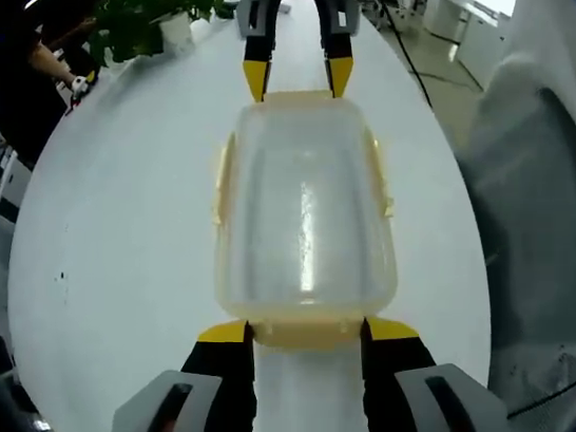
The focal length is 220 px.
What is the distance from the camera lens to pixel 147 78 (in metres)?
0.388

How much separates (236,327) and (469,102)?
2.432 metres

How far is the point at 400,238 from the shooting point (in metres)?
0.196

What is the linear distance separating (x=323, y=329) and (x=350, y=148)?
179mm

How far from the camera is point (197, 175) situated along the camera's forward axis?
24.5cm

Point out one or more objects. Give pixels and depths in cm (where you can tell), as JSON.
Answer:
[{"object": "yellow latch strip", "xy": [306, 332], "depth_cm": 10.9}, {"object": "potted plant", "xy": [148, 20]}, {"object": "clear plastic container", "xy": [303, 210]}, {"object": "white table", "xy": [121, 226], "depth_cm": 23.2}, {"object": "person", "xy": [26, 57]}, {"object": "grey mesh chair", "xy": [554, 226]}]

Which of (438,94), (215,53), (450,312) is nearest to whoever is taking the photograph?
(450,312)

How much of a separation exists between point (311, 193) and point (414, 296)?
138 mm

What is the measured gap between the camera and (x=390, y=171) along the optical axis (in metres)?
0.225

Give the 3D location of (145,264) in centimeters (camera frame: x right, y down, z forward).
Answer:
(-16.1, 5.3, 20.9)

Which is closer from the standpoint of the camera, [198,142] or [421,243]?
[421,243]

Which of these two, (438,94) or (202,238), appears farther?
(438,94)

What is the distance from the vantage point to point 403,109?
263mm

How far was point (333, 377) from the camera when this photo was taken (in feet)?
0.503

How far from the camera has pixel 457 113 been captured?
1328 mm

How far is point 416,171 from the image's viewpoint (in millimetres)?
222

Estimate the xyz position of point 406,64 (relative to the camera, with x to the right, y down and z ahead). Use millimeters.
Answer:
(1128, -1494, 1594)
